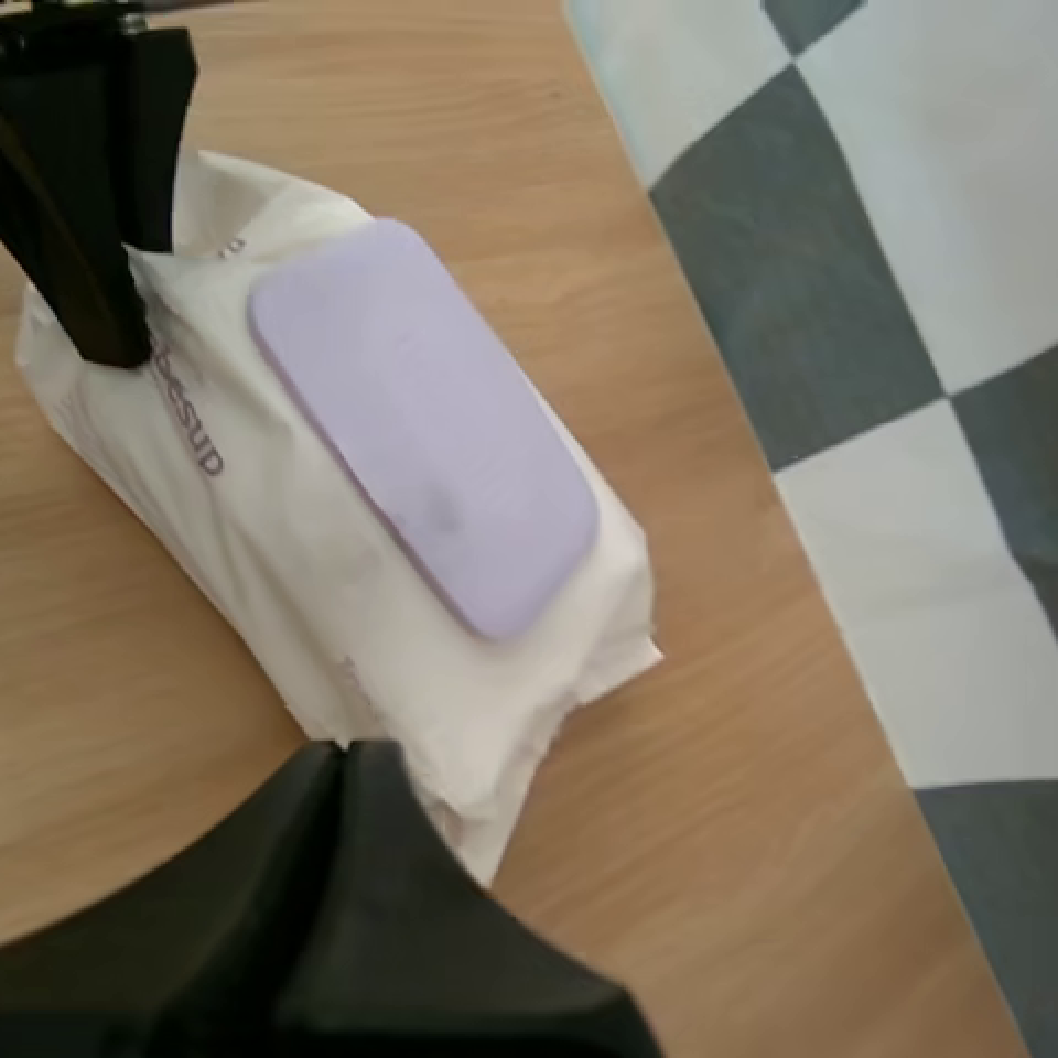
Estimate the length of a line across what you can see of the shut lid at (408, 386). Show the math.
Real size ≈ 11.0 cm
Opposite edges: (310, 252), (556, 590)
Size in the image = √((556 - 310)² + (590 - 252)²) = 418 px
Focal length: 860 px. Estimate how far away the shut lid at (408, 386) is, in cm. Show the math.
Distance from the camera = focal length × real size / size in the image = 860 × 11.0 / 418 = 22.6 cm
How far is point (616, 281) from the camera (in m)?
0.392
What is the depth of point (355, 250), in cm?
22.6
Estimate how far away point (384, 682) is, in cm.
21.7
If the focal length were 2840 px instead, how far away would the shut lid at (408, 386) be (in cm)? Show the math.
Distance from the camera = focal length × real size / size in the image = 2840 × 11.0 / 418 = 74.7 cm
